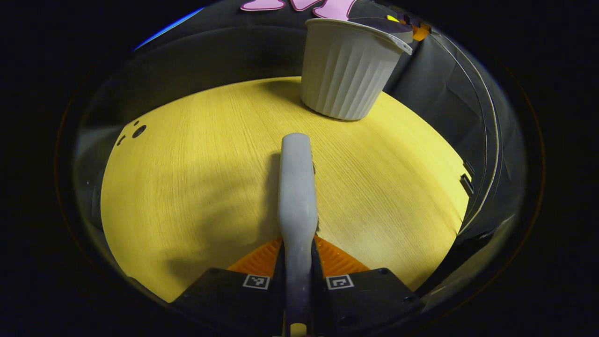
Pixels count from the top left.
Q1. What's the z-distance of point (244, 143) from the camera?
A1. From where the picture was taken, point (244, 143) is about 19.7 cm away.

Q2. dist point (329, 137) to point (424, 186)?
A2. A straight line from point (329, 137) to point (424, 186) would be 19.6 cm long.

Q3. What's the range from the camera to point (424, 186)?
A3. Seen from the camera, point (424, 186) lies at a depth of 19.2 cm.

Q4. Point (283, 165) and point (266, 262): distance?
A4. The distance of point (283, 165) from point (266, 262) is about 9.7 cm.

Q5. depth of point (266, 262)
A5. The distance from the camera to point (266, 262) is 8.6 cm.

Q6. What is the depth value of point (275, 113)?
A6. From where the picture was taken, point (275, 113) is about 24.5 cm away.

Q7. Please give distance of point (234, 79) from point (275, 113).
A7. As the crow flies, point (234, 79) to point (275, 113) is 21.7 cm.

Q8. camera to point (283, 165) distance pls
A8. Measured from the camera, point (283, 165) is 14.1 cm away.

